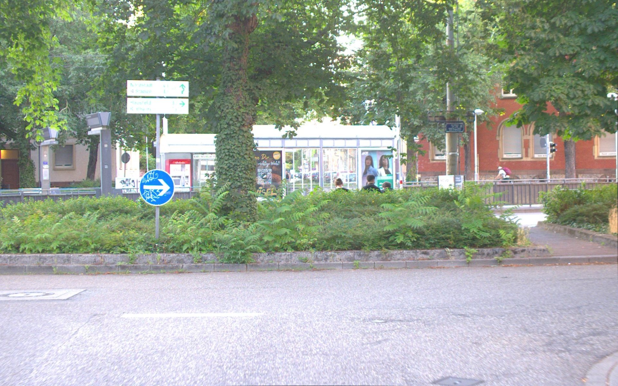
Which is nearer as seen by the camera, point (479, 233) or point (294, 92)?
point (479, 233)

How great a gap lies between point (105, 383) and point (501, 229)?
11387mm

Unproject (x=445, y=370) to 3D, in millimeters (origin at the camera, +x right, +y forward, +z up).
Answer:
(1046, 8347, -1364)

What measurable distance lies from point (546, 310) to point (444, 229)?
646cm

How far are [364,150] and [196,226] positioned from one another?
18230 mm

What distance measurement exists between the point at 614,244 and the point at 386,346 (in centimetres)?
1172

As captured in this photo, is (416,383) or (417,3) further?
(417,3)

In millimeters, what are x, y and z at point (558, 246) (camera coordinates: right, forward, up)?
(4576, 20083, -1034)

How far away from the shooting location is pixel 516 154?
72372 millimetres

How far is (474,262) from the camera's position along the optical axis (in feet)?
57.8

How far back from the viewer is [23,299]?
13356 millimetres

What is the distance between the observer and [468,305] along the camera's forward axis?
12.3 metres

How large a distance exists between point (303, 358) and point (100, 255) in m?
9.53

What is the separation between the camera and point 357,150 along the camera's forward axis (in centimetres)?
3553

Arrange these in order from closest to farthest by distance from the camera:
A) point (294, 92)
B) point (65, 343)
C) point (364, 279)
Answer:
point (65, 343), point (364, 279), point (294, 92)

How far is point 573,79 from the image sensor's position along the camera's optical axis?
779 inches

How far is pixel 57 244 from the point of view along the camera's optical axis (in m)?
18.2

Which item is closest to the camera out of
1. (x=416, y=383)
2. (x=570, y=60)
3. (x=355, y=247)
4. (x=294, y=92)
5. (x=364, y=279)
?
(x=416, y=383)

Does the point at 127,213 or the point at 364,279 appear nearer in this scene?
the point at 364,279

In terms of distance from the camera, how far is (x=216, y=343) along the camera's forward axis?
31.6ft

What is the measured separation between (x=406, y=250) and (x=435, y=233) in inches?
26.0

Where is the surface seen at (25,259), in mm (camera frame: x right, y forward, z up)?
(-4554, 17854, -1137)

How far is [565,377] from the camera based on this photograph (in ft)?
26.7
